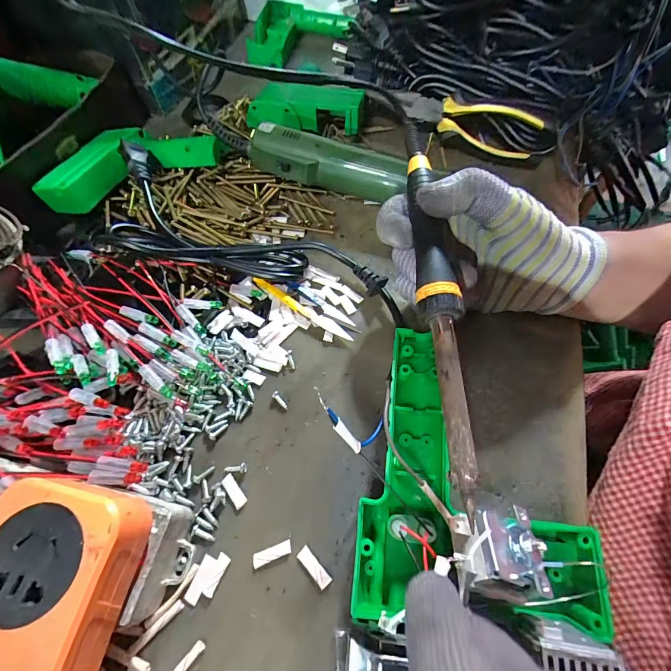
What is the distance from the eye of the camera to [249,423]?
0.233m

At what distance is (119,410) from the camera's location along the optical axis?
213 mm

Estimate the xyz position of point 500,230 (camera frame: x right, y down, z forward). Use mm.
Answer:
(94, -60, 199)

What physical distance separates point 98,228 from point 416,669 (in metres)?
0.370

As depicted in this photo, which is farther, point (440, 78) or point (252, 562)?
point (440, 78)

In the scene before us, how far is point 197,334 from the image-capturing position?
0.249 metres

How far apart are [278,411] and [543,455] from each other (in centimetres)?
17.3

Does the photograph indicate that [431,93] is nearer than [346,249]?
No

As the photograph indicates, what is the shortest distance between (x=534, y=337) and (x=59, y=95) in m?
0.477

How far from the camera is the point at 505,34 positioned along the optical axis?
1.012 feet

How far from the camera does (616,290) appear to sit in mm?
240

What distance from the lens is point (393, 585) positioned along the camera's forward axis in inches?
7.34

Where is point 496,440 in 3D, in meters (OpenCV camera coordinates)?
(0.104, 0.068, 0.224)

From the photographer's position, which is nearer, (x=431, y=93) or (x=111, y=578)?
(x=111, y=578)

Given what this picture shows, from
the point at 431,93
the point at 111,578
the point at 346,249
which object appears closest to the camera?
the point at 111,578

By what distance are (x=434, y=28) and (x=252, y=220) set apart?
0.804 feet

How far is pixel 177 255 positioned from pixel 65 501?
6.93 inches

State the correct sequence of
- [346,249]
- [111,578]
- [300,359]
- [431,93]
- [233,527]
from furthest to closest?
[431,93], [346,249], [300,359], [233,527], [111,578]

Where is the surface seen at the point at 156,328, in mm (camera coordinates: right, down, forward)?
(-121, -5, 234)

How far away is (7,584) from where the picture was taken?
137mm

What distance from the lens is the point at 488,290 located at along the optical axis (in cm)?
23.7

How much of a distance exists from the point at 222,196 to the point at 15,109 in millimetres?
216

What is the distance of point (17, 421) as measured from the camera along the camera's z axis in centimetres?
19.9
